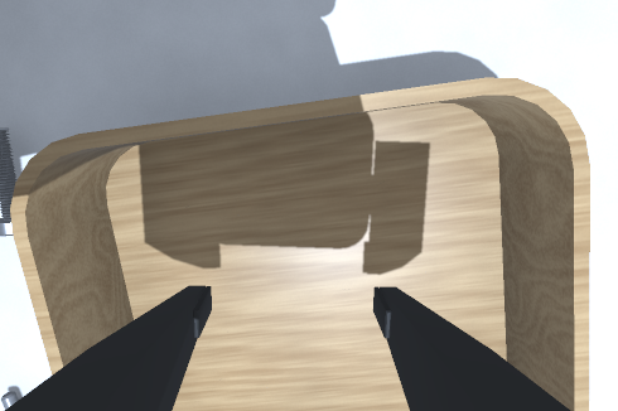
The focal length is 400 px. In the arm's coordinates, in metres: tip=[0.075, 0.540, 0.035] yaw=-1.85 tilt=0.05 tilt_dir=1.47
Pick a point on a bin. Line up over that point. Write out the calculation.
Bin: at (302, 283)
Where the gripper would land: (296, 271)
Gap right in the image ≈ 0.003 m
Gap up in the image ≈ -0.005 m
Image right, in the arm's axes = (cos(yaw), sin(yaw)) = (cos(-1.85), sin(-1.85)) = (-0.276, -0.961)
Image up, in the arm's axes = (-sin(yaw), cos(yaw)) = (0.961, -0.276)
Move = gap right × image right + gap up × image up = 0.003 × (-0.276, -0.961) + (-0.005) × (0.961, -0.276) = (-0.006, -0.002) m
Goal = tip + move = (0.075, 0.540) + (-0.006, -0.002) = (0.069, 0.538) m
Length of the move = √((-0.006)² + (-0.002)²) = 0.006 m
Lined up before moving (within 0.02 m)? 0.006 < 0.02, so yes
